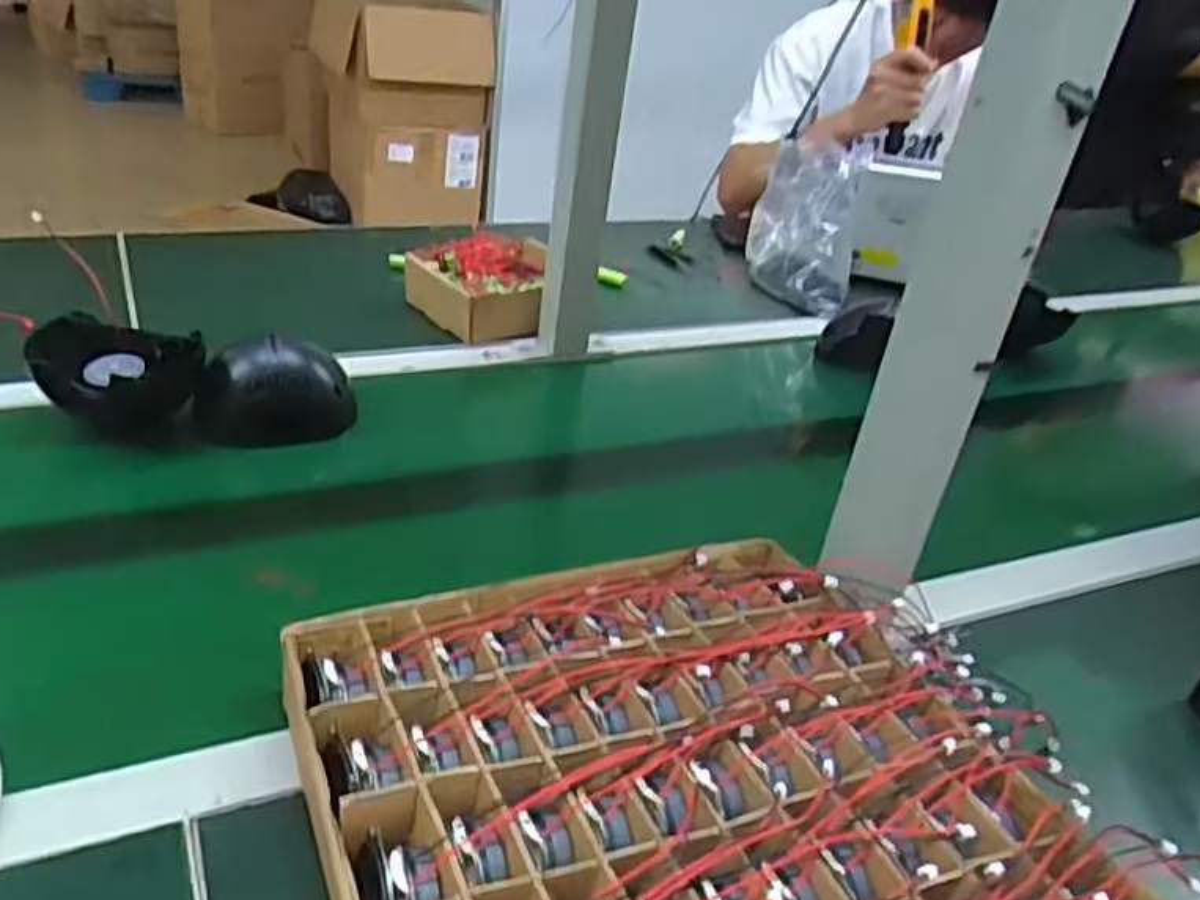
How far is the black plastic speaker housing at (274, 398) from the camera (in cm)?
78.8
